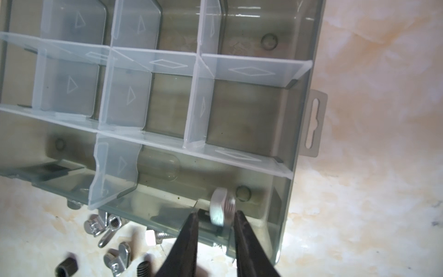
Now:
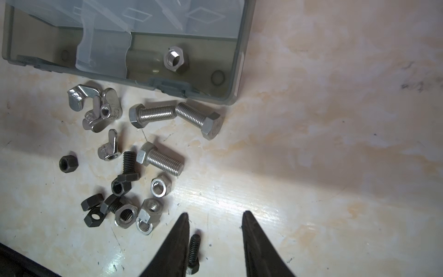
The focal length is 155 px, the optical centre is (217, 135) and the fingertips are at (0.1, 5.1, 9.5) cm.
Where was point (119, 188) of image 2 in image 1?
out of view
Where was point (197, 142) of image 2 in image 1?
[222, 257]
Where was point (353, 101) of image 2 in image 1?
[386, 232]
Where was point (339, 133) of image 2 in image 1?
[374, 263]
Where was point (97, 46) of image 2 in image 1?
[109, 174]
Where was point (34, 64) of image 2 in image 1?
[30, 182]
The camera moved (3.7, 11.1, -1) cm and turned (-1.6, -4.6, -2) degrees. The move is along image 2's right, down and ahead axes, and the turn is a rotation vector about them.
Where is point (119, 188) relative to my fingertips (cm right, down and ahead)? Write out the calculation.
Match in image 1: out of view, so can't triangulate
Estimated depth ≈ 20.3 cm
Right of the camera ≈ -12.8 cm
Down from the camera ≈ 6.6 cm
Offset = (right, down, depth) - fingertips = (-12.8, 6.6, 20.3) - (0.1, 5.1, 9.5) = (-12.9, 1.5, 10.8) cm
Between the fingers? no
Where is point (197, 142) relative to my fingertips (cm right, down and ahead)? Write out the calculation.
Match in image 1: (222, 257)
Lens distortion: small
Corrected for the turn = (222, 257) rotated by (1.6, 4.6, 2) degrees = (230, 251)
Parallax in y = 251 - 142 = 109 px
Pixels from centre = 251 - 135 = 116 px
Depth = (focal length * move down - pixels from centre * move ahead) / parallax = (155 * 11.1 - 116 * (-1)) / 109 = (1720.5 - (-116)) / 109 = 1836.5 / 109 = 16.8 cm
Right of the camera = (x - centre x) * depth / focal length = (197 - 217) * 16.8 / 155 = -2.2 cm
Down from the camera = (y - centre y) * depth / focal length = (142 - 135) * 16.8 / 155 = 0.8 cm
Offset = (right, down, depth) - fingertips = (-2.2, 0.8, 16.8) - (0.1, 5.1, 9.5) = (-2.3, -4.3, 7.3) cm
Between the fingers? no
